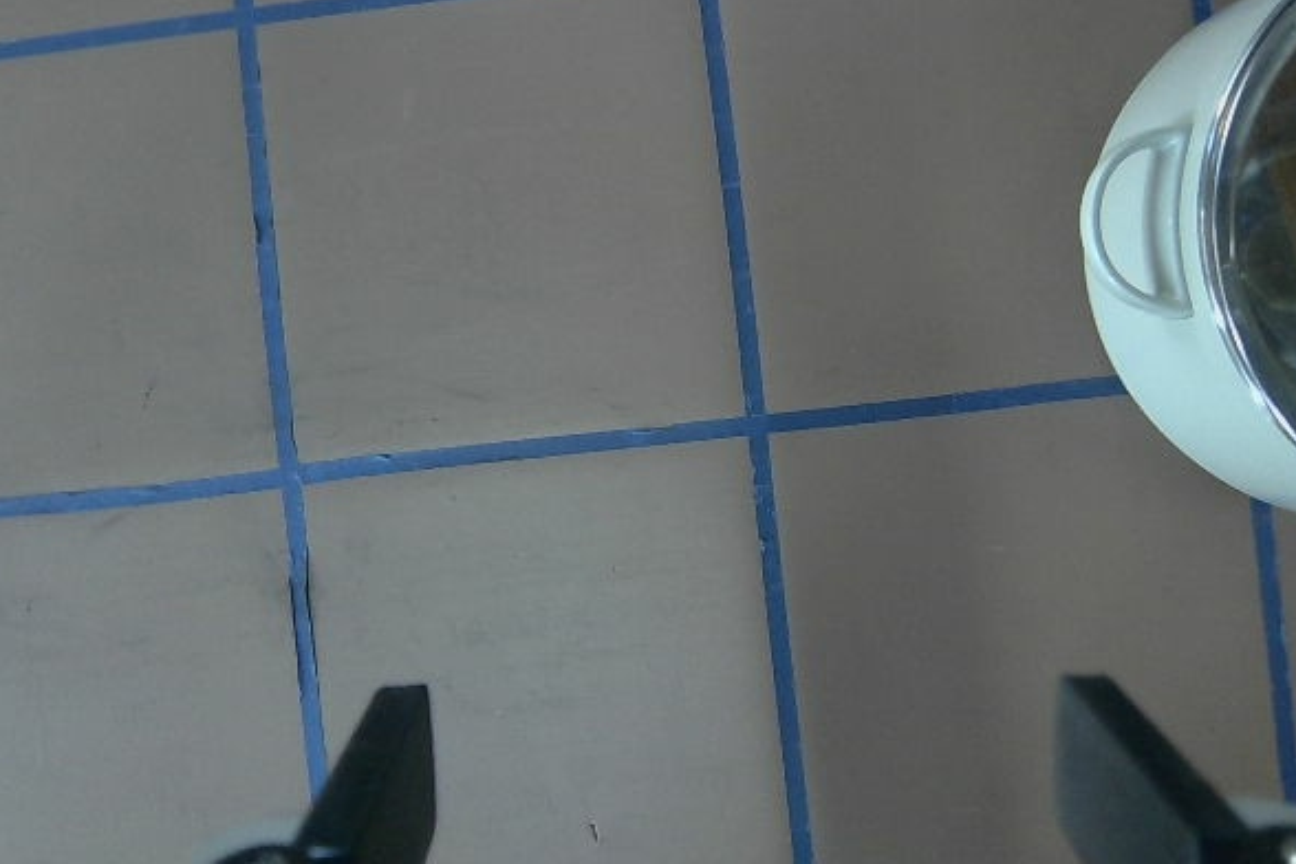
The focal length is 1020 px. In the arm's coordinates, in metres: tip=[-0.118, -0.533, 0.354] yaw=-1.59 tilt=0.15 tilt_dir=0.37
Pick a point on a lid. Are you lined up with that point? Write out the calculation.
Lid: pixel (1279, 164)
Where the gripper would land: (724, 478)
Error right in the image ≈ 0.245 m
Error up in the image ≈ 0.140 m
Image right, in the arm's axes = (cos(yaw), sin(yaw)) = (cos(-1.59), sin(-1.59)) = (-0.019, -1.000)
Image up, in the arm's axes = (-sin(yaw), cos(yaw)) = (1.000, -0.019)
Move = error right × image right + error up × image up = 0.245 × (-0.019, -1.000) + 0.140 × (1.000, -0.019) = (0.135, -0.248) m
Target = tip + move = (-0.118, -0.533) + (0.135, -0.248) = (0.017, -0.781) m
Distance to move = √(0.135² + (-0.248)²) = 0.282 m
Lined up (within 0.02 m)? 0.282 ≥ 0.02, so no
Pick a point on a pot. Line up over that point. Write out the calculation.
Pot: pixel (1219, 190)
Where the gripper would land: (724, 478)
Error right in the image ≈ 0.181 m
Error up in the image ≈ 0.115 m
Image right, in the arm's axes = (cos(yaw), sin(yaw)) = (cos(-1.59), sin(-1.59)) = (-0.019, -1.000)
Image up, in the arm's axes = (-sin(yaw), cos(yaw)) = (1.000, -0.019)
Move = error right × image right + error up × image up = 0.181 × (-0.019, -1.000) + 0.115 × (1.000, -0.019) = (0.112, -0.183) m
Target = tip + move = (-0.118, -0.533) + (0.112, -0.183) = (-0.006, -0.716) m
Distance to move = √(0.112² + (-0.183)²) = 0.215 m
Already lined up (within 0.02 m)? 0.215 ≥ 0.02, so no
